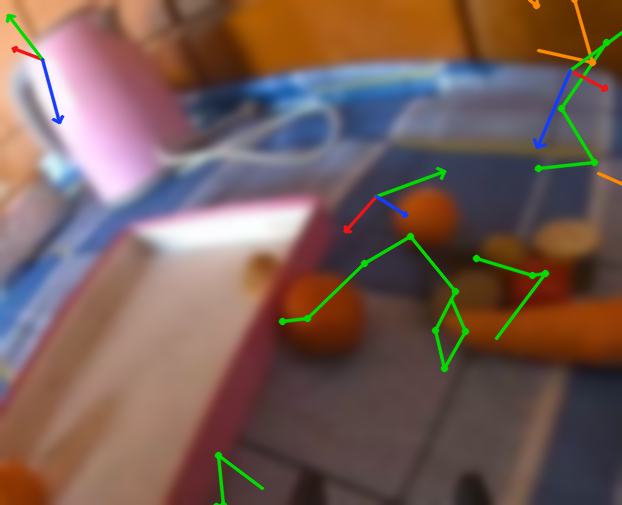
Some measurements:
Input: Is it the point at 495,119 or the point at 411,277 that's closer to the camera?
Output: the point at 411,277
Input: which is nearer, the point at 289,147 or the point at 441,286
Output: the point at 441,286
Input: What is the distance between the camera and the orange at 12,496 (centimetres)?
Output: 19.6 cm
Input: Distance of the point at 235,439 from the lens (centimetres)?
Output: 20.2 cm
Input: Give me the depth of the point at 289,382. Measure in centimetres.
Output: 21.9 cm
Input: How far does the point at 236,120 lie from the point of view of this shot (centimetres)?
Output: 58.7 cm
